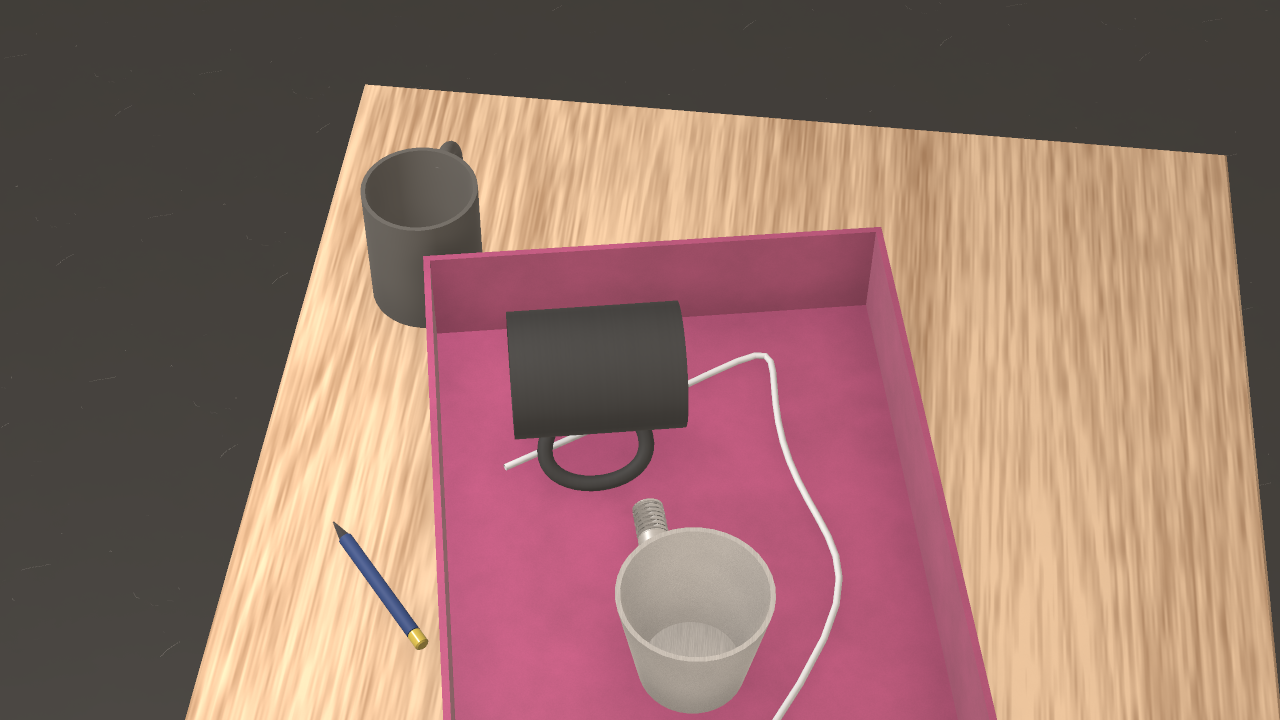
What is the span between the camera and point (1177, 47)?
2.53 meters

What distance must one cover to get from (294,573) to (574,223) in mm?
342

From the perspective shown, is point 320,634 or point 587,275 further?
point 587,275

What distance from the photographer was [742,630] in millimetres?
1255

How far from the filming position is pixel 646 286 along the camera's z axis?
1414 millimetres

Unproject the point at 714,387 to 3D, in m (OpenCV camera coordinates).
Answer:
(0.049, 0.018, 1.402)

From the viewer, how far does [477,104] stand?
1.58 metres

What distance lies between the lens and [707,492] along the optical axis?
1.35m

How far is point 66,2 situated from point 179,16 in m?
0.14

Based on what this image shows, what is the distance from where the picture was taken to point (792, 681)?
125.8 centimetres

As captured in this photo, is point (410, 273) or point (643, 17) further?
point (643, 17)

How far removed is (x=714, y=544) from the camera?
4.053 ft

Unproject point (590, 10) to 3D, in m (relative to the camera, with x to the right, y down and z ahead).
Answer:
(-0.060, -0.420, 2.561)

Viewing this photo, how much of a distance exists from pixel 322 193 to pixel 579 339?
111.6cm

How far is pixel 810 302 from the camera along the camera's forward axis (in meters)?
1.44

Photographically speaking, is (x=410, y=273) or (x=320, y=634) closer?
(x=320, y=634)

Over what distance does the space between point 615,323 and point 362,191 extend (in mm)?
203
